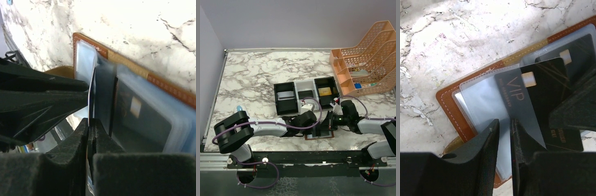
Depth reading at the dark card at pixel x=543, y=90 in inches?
5.3 inches.
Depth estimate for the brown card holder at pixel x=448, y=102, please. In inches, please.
5.5 inches.
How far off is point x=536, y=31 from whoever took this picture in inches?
5.8 inches.
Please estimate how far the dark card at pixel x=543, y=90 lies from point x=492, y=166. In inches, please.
2.6 inches.
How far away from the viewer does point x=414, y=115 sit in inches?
5.5 inches.
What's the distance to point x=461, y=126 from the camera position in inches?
5.8 inches.
